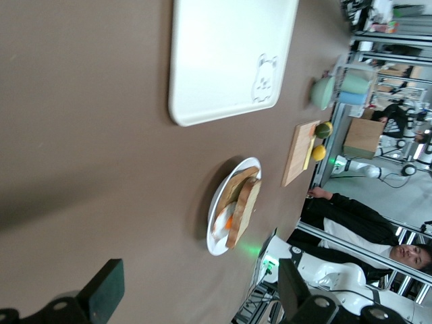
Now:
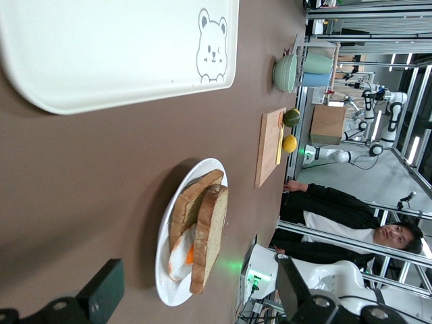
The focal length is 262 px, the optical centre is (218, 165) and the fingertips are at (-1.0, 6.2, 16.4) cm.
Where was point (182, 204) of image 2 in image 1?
[230, 186]
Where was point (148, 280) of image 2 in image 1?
[200, 234]
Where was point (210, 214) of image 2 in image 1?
[247, 196]
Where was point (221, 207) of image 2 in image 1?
[254, 193]
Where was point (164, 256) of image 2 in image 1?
[213, 219]
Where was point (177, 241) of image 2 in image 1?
[222, 211]
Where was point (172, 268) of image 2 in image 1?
[216, 228]
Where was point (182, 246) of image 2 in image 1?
[224, 215]
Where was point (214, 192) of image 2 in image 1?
[251, 181]
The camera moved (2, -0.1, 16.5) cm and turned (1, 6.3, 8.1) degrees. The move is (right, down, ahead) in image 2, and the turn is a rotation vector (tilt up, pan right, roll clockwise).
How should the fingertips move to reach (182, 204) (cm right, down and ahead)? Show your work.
Match in image 1: (230, 186)
Lens distortion: small
With the camera's turn undone = (230, 186) rotated by (-1, -6.3, -8.1) degrees = (204, 191)
Disparity in x = 204 - 182 = 22 px
Pixels from centre = 204 - 218 = -14 px
Depth = (focal length * move right - pixels from centre * move ahead) / disparity = (262 * 2 - (-14) * 16.5) / 22 = (524 - (-231)) / 22 = 755 / 22 = 34.3 cm
Right of the camera = (x - centre x) * depth / focal length = (182 - 218) * 34.3 / 262 = -4.7 cm
Down from the camera = (y - centre y) * depth / focal length = (204 - 165) * 34.3 / 262 = 5.1 cm
From the fingertips = (right, down, depth) - fingertips = (-4.7, 5.1, 34.3) - (-1.0, 6.2, 16.4) = (-3.7, -1.1, 17.9) cm
Between the fingers? no
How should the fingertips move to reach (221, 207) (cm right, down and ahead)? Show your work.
Match in image 1: (254, 193)
Lens distortion: small
With the camera's turn undone = (254, 193) rotated by (-1, -6.3, -8.1) degrees = (229, 194)
Disparity in y = 194 - 207 = -13 px
Pixels from centre = 194 - 165 = 29 px
Depth = (focal length * move down - pixels from centre * move ahead) / disparity = (262 * (-0.1) - 29 * 16.5) / (-13) = (-26.2 - 478.5) / (-13) = -504.7 / (-13) = 38.8 cm
Right of the camera = (x - centre x) * depth / focal length = (221 - 218) * 38.8 / 262 = 0.4 cm
Down from the camera = (y - centre y) * depth / focal length = (207 - 165) * 38.8 / 262 = 6.2 cm
From the fingertips = (right, down, depth) - fingertips = (0.4, 6.2, 38.8) - (-1.0, 6.2, 16.4) = (1.4, 0.0, 22.4) cm
Between the fingers? no
